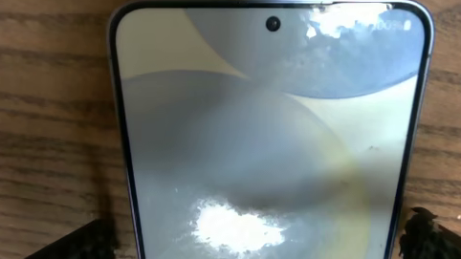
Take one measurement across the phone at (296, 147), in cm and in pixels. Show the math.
Physical span ≈ 8.1 cm
Edges: (123, 147), (411, 147)
Span in the image = 411 − 123 = 288 px
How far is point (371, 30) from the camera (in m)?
0.077
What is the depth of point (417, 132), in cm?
9.2
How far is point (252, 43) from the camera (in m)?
0.076
